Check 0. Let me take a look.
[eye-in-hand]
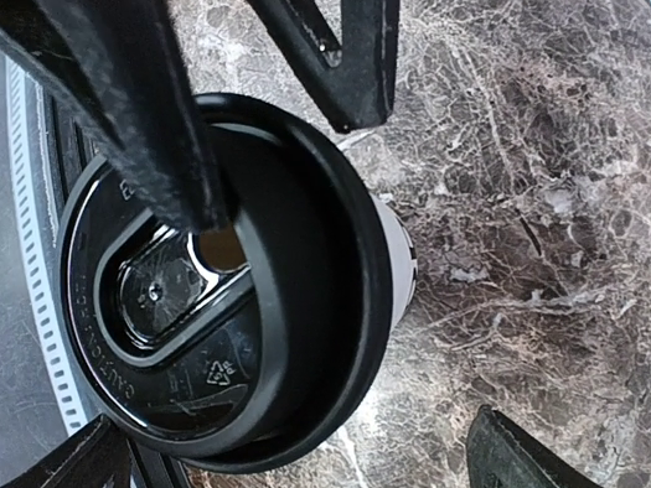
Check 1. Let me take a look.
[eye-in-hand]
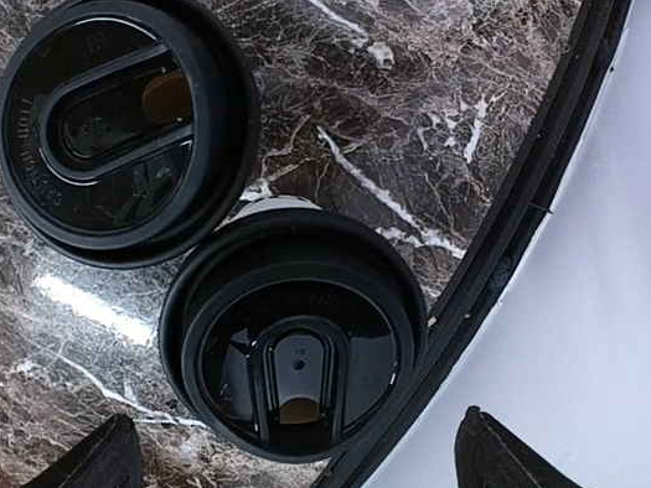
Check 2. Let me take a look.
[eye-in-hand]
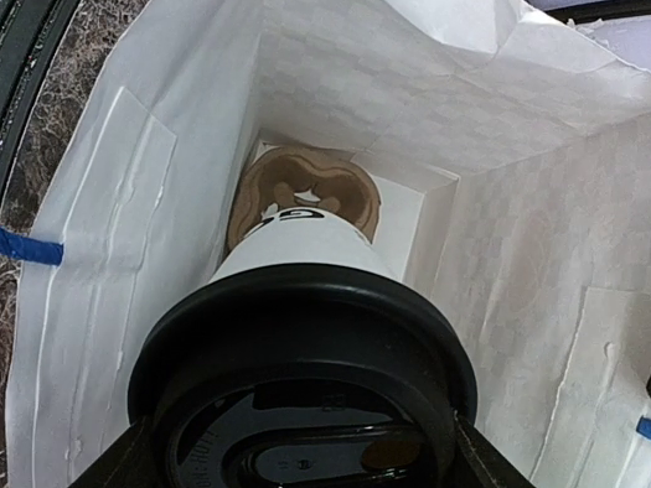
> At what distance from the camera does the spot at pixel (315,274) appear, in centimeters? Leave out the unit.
8.4
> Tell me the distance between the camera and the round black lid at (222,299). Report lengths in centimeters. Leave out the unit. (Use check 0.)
7.5
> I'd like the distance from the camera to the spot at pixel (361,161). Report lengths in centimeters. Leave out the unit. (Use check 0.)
19.0
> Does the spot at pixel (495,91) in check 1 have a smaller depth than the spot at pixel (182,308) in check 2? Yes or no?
no
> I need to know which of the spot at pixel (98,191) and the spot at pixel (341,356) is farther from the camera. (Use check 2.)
spot at pixel (98,191)
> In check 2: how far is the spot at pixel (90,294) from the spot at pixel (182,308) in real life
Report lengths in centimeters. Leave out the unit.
24.0
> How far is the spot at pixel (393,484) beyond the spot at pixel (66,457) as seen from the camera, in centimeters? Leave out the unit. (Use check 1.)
24.4
